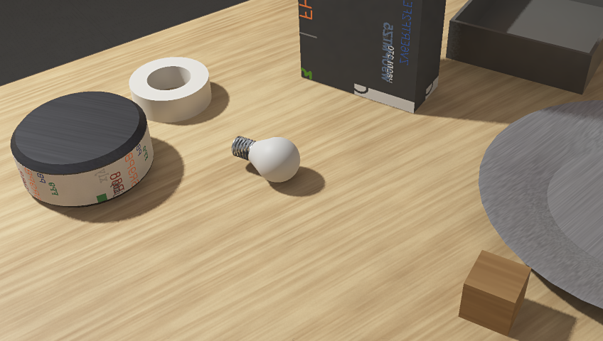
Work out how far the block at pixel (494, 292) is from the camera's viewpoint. 36.0 cm
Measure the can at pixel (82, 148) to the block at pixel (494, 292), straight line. 25.3 cm
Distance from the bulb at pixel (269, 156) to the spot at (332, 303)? 10.5 cm
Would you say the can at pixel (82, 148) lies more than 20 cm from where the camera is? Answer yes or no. yes
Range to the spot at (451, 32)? 55.9 cm
